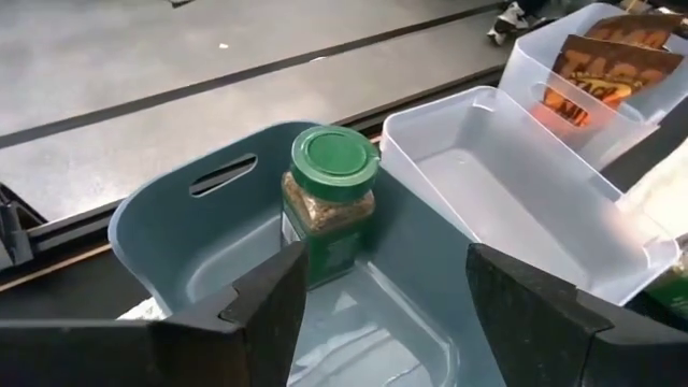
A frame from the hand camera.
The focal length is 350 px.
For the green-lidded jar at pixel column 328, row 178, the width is 50 millimeters.
